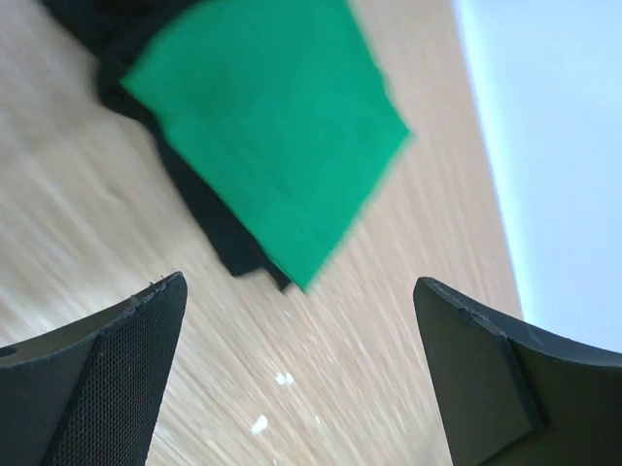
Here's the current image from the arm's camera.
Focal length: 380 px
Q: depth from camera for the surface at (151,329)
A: Roughly 11.3 cm from the viewpoint.
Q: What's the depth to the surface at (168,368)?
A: Roughly 12.9 cm from the viewpoint.
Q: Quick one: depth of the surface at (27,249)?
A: It's 20.8 cm away.
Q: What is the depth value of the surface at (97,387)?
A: Depth: 8.4 cm.
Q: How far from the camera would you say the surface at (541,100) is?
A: About 49.1 cm from the camera.
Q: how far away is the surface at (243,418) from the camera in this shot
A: The depth is 31.4 cm.
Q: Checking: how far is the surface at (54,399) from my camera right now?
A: 7.0 cm or so.
